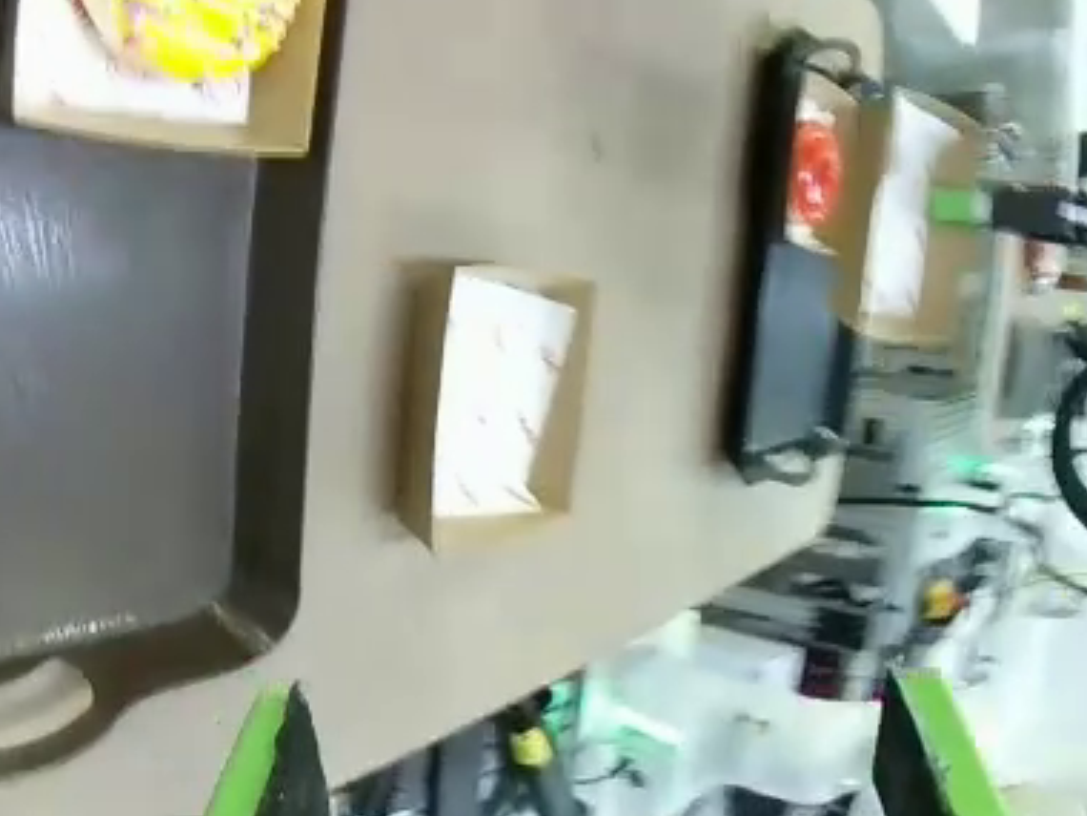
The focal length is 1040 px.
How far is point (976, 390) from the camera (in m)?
2.457
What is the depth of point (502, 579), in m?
0.615
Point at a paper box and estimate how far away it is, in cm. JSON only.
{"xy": [502, 336], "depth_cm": 58.1}
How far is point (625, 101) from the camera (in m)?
0.655
